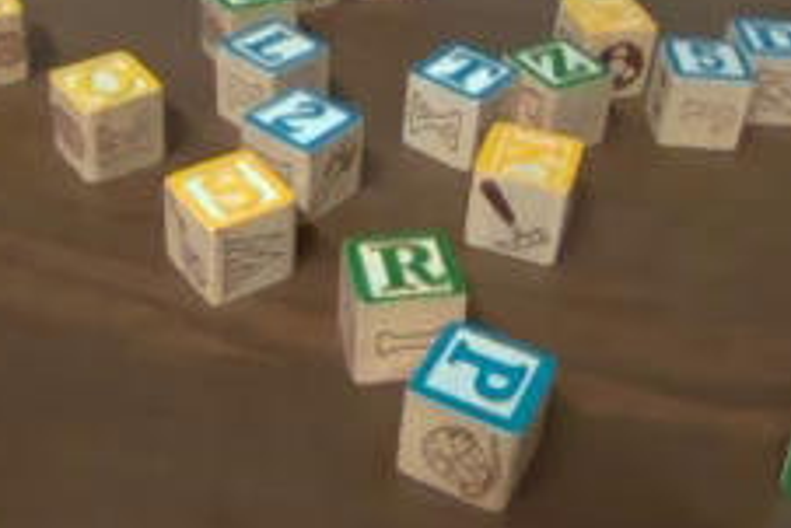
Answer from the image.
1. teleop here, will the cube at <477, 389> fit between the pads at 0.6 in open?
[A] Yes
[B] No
[B]
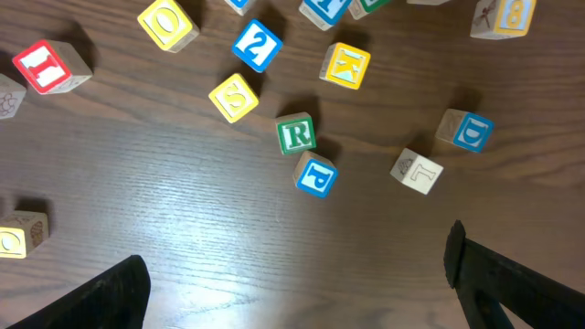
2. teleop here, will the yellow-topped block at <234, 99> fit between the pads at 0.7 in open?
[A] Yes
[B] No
[B]
